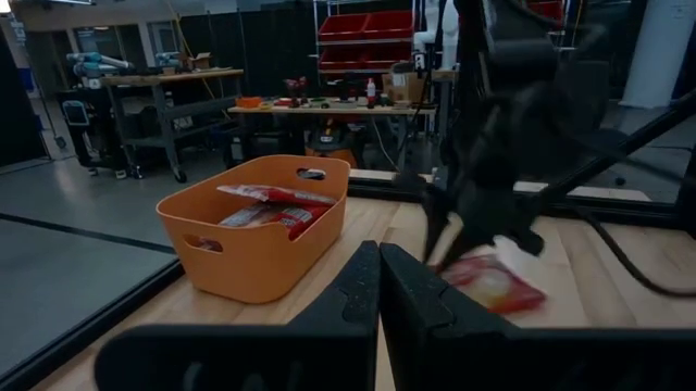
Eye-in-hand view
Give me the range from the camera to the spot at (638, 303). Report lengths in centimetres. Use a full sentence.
The spot at (638, 303) has a depth from the camera of 43.8 centimetres.
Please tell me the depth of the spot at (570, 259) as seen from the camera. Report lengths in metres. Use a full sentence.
Along the camera's viewing axis, the spot at (570, 259) is 0.539 metres out.
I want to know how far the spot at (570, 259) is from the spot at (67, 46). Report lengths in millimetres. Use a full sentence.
The segment joining the spot at (570, 259) and the spot at (67, 46) has a length of 6608 millimetres.
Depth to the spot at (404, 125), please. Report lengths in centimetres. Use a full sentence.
In this image, the depth of the spot at (404, 125) is roughly 349.3 centimetres.
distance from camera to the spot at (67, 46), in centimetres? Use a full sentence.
From where the picture was taken, the spot at (67, 46) is about 495.7 centimetres away.
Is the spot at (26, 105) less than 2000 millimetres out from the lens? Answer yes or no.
No.
